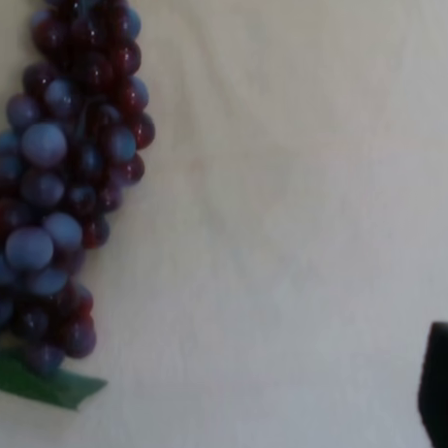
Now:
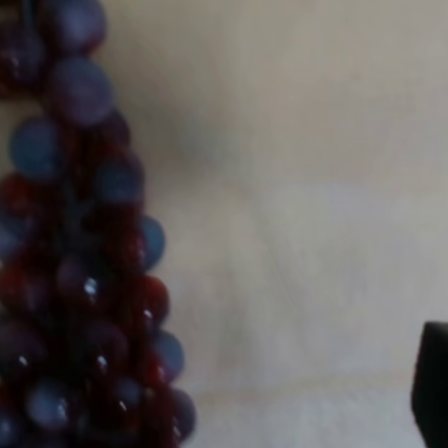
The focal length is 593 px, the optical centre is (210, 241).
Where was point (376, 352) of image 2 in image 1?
[279, 137]
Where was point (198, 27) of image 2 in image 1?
out of view
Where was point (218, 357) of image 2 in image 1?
[169, 135]
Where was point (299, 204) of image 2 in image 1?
[224, 30]
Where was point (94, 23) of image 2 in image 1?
out of view
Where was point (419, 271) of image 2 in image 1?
[305, 79]
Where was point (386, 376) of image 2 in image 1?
[287, 156]
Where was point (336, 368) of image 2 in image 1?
[252, 148]
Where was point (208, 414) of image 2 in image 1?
[161, 179]
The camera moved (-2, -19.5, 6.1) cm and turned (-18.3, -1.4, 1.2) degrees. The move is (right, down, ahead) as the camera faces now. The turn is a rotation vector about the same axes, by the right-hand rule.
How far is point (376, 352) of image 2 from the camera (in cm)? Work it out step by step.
Same point in image 1: (279, 137)
Lens distortion: small
Corrected for the turn = (279, 137) rotated by (18.3, 1.4, -1.2) degrees = (298, -80)
Shift in y = -80 − 352 = -432 px
Pixels from centre = -80 − 241 = -321 px
Depth = (focal length × move down − pixels from centre × move ahead) / shift = (593 × (-19.5) − (-321) × 6.1) / (-432) = (-11563.5 − (-1958.1)) / (-432) = -9605.4 / (-432) = 22.2 cm
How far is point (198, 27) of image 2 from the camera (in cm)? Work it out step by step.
Same point in image 1: out of view, so can't triangulate
Estimated depth ≈ 19.1 cm
